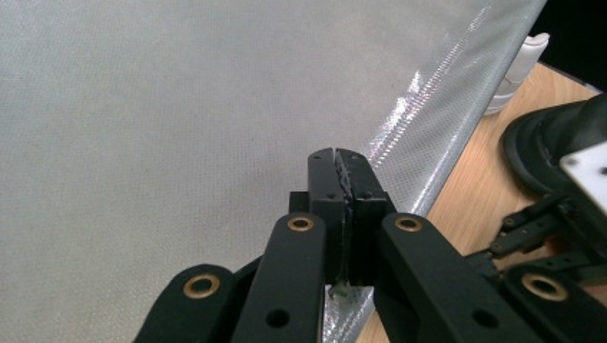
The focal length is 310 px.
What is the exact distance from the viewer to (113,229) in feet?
0.366

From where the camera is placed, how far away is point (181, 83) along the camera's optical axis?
0.139 m

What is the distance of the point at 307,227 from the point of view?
0.072m

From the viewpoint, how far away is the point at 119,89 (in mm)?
135

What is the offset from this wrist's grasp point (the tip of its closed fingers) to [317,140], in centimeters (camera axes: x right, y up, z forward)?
(-0.4, 1.5, 2.2)

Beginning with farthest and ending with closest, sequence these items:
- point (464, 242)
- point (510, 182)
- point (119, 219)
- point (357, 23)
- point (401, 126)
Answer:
point (510, 182), point (464, 242), point (357, 23), point (401, 126), point (119, 219)

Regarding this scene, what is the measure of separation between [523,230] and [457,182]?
4.57 inches

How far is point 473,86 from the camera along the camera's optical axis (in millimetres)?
136

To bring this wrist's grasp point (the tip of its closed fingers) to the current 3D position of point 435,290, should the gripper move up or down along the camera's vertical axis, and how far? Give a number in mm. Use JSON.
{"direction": "down", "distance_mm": 19}

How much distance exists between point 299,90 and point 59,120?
101 mm

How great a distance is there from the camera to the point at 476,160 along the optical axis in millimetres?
362

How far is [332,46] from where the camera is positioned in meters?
0.154

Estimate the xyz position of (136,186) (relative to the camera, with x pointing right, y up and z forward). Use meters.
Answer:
(-0.064, -0.006, 0.119)

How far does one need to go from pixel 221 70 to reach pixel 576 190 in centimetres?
24.6

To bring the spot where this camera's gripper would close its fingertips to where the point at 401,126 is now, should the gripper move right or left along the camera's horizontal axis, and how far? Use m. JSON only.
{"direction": "right", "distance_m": 0.032}

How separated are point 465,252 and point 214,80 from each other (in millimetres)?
290

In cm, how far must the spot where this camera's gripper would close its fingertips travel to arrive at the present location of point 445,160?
4.4

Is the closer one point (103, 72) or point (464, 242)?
point (103, 72)

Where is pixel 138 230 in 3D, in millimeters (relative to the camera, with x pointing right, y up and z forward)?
(-60, -22, 112)

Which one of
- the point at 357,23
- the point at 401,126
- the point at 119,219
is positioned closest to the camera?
the point at 119,219

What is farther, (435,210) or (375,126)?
(435,210)

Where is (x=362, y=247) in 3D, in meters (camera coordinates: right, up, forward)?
(0.016, -0.021, 0.084)

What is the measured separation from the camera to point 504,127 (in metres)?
0.390

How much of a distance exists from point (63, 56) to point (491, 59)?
0.645 ft

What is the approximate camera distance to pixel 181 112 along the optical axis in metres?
0.133

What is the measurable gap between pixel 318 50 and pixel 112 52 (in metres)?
0.096
